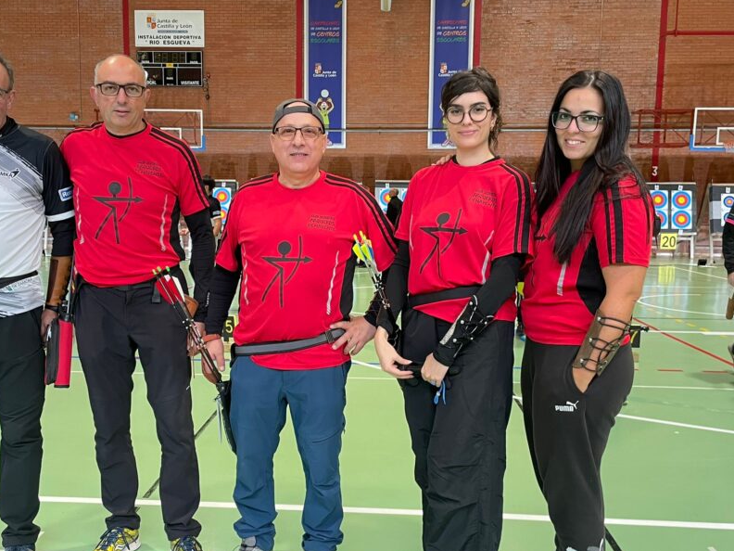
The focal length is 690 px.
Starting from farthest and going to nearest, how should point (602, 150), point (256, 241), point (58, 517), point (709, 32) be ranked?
point (709, 32)
point (58, 517)
point (256, 241)
point (602, 150)

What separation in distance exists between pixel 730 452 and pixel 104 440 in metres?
3.22

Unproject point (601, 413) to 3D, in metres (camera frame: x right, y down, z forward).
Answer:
(0.64, 0.38, 1.89)

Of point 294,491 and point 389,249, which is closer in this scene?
point 389,249

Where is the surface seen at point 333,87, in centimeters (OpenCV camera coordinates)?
(-74, -404, 1491)

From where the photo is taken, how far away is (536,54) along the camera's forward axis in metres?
14.8

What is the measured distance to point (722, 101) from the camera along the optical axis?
587 inches

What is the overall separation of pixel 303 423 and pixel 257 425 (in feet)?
0.51

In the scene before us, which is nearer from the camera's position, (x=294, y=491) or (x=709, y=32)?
(x=294, y=491)

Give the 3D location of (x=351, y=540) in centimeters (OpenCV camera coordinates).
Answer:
(-6, 104, 267)

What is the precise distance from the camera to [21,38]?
48.8ft

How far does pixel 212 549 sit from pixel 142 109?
1634 millimetres

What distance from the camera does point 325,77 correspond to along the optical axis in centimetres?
1487

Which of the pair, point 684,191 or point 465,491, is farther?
point 684,191

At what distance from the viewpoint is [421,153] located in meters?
15.3

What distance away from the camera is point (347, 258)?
7.29 feet

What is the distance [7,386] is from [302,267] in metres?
1.11

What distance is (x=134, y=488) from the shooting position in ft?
8.08

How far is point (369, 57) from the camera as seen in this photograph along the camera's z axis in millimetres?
14847

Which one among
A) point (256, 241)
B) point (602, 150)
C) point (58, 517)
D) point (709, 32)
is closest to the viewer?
point (602, 150)

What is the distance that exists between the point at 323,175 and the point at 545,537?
167 cm

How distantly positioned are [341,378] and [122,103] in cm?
118

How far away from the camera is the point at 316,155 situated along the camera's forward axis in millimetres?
2180
